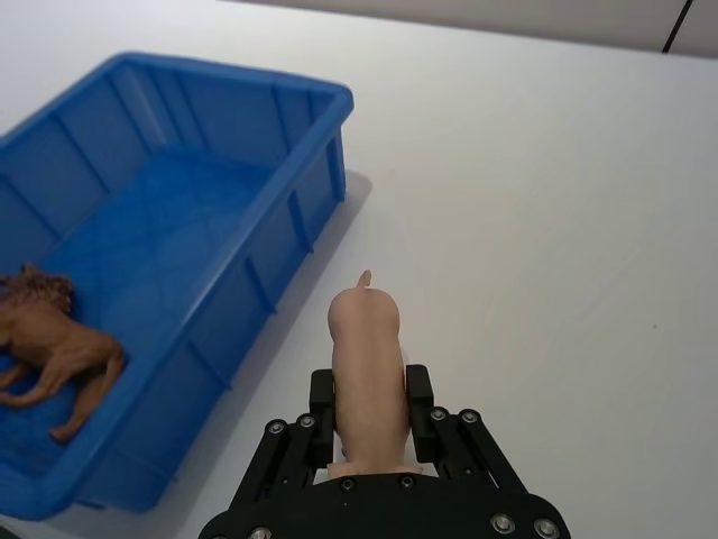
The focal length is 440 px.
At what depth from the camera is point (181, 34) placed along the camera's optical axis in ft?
1.549

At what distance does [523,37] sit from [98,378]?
437mm

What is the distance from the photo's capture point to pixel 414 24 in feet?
1.452

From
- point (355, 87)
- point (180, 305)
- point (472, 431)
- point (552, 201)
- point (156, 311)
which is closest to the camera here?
point (472, 431)

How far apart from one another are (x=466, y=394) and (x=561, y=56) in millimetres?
326

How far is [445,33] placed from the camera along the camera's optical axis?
1.397ft

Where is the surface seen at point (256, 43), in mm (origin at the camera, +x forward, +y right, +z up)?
(447, -102, 231)

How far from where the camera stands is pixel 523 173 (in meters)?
0.305

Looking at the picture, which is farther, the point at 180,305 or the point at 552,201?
the point at 552,201

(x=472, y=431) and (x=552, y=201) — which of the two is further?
(x=552, y=201)

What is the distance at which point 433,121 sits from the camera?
0.347 meters

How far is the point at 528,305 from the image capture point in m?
0.242

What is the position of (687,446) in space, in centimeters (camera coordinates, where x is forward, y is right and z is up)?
(19.3, 14.5, -7.8)

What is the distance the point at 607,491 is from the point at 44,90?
546 mm

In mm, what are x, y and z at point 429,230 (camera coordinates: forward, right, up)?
(281, 46, 25)

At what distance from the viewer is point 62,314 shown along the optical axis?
0.232 m

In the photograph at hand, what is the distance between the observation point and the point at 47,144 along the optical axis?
0.265 meters

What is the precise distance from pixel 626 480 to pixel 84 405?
0.820 ft

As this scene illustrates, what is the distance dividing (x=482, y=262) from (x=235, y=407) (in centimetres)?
16.0

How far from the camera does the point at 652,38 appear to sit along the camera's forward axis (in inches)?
14.91

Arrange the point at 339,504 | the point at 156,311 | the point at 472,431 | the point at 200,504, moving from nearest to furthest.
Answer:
the point at 339,504
the point at 472,431
the point at 200,504
the point at 156,311

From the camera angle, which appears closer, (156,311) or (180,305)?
(180,305)

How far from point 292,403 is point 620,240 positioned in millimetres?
213
